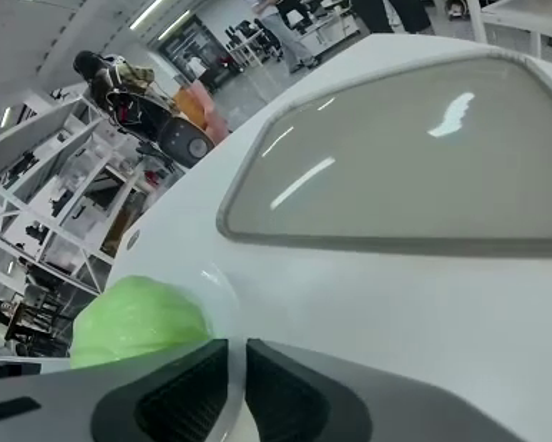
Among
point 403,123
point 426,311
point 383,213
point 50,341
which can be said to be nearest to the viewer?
point 426,311

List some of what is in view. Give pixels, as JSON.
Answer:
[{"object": "cabbage", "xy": [139, 318]}]

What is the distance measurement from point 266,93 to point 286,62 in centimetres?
57.9

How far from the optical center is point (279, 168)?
10.56 inches

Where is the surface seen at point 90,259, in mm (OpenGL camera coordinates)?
(-1551, -316, -1405)

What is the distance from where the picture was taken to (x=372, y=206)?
0.170m

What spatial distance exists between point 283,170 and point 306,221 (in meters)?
0.088

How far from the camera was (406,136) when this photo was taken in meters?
0.188

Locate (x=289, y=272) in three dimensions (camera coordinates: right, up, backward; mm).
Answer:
(12, -43, -179)

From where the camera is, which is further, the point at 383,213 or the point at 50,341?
the point at 50,341

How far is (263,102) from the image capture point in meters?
2.989

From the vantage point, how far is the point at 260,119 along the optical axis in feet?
1.347

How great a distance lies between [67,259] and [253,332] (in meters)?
2.201

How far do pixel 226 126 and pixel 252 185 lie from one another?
2137 millimetres

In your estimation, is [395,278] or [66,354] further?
[66,354]

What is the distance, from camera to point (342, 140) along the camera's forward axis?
234mm

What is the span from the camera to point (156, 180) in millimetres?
3191

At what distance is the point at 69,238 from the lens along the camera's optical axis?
1172mm
